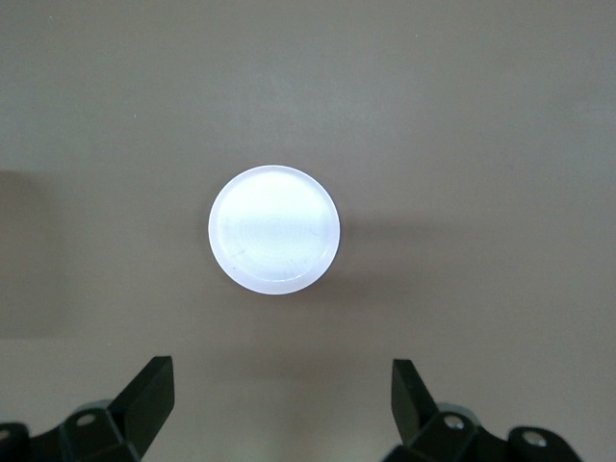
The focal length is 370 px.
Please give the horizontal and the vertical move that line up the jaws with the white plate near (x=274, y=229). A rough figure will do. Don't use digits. Left thirty-seven millimetres and up twenty millimetres
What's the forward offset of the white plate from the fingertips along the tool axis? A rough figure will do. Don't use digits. Three hundred seventy-nine millimetres
